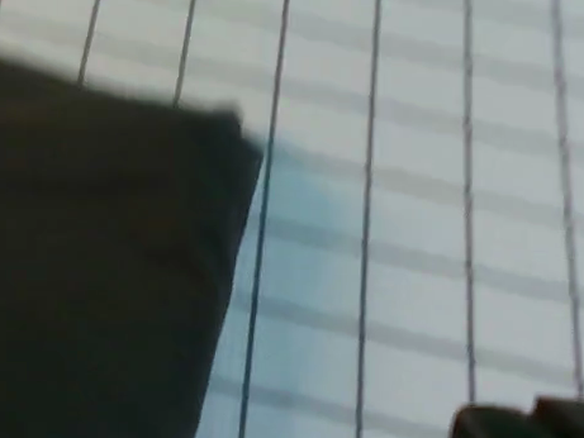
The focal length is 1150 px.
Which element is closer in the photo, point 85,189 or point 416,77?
point 85,189

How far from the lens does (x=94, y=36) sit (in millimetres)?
581

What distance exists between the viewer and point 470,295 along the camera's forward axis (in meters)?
0.550

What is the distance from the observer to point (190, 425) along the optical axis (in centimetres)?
43.3

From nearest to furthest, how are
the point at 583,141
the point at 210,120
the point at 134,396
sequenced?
the point at 134,396 < the point at 210,120 < the point at 583,141

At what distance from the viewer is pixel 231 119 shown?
531 millimetres

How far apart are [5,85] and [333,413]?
21.7cm

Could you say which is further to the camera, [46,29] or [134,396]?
[46,29]

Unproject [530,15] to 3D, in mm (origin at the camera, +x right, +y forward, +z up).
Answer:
(132, 674, 115)

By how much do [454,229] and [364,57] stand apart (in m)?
0.112

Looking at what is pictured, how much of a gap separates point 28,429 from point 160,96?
8.53 inches

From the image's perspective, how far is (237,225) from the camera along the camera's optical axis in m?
0.489

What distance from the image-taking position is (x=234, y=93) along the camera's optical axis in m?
0.584

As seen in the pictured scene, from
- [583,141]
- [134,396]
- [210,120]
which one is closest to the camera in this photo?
[134,396]

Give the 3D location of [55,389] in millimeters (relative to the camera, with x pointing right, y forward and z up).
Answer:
(-87, 419, -63)

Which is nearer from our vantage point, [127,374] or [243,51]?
[127,374]

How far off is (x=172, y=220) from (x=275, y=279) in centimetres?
7.4

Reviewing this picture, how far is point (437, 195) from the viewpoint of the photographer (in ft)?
1.900

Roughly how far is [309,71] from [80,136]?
15.7 cm

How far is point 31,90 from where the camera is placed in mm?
540

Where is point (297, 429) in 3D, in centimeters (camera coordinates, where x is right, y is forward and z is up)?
(0.2, 48.6, -8.8)

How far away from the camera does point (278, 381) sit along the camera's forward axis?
49.7cm

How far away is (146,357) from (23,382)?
0.049 meters
